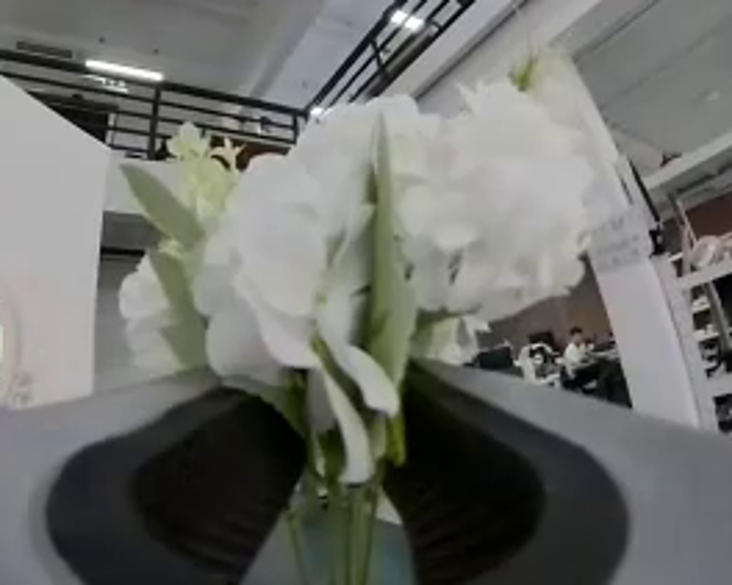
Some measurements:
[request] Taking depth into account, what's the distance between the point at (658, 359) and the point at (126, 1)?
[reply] 689.6 cm
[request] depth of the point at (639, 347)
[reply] 157.8 cm
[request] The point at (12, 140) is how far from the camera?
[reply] 118.9 cm
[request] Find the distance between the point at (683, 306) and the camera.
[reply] 150.0 cm
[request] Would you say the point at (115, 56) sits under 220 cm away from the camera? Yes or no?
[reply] No
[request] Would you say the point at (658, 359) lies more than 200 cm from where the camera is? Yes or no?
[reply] No
